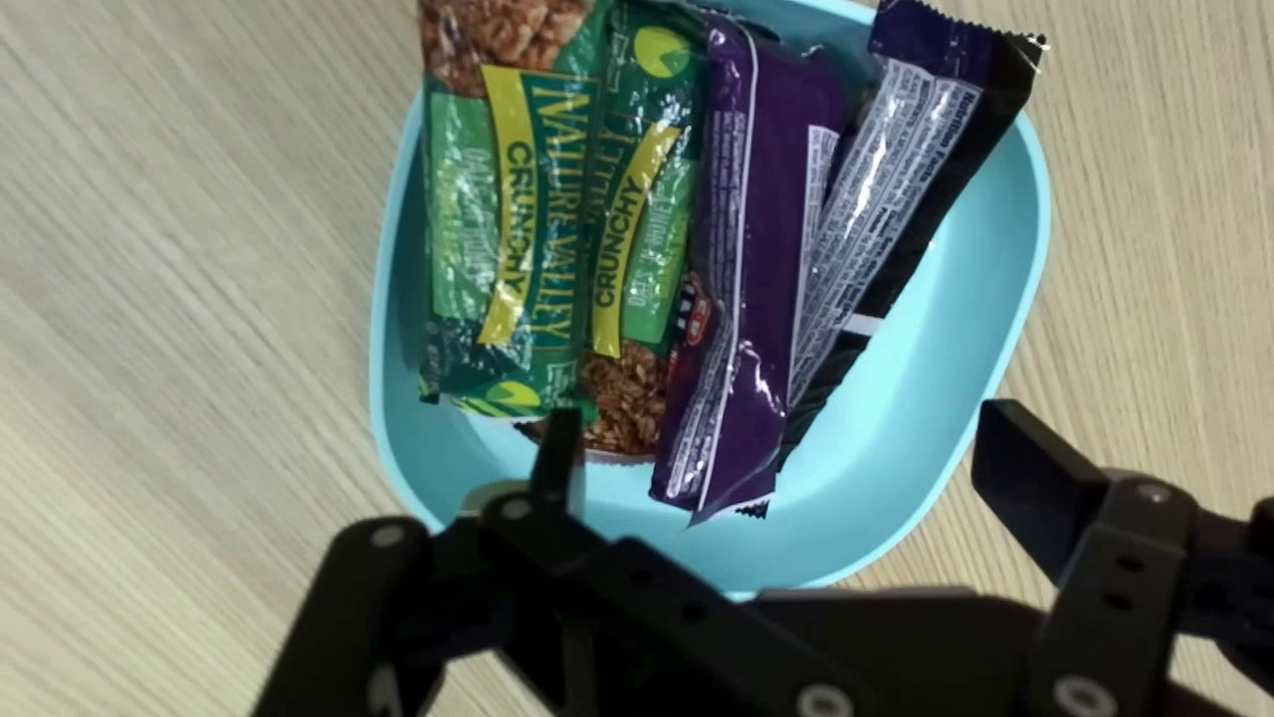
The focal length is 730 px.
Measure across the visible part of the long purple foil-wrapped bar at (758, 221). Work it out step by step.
Physical size ≈ 13.0 cm
Edge pixels: (726, 509), (779, 46)
Size in the image = √((779 − 726)² + (509 − 46)²) = 466 px
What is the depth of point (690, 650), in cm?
7.9
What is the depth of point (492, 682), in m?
0.292
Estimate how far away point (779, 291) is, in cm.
19.9
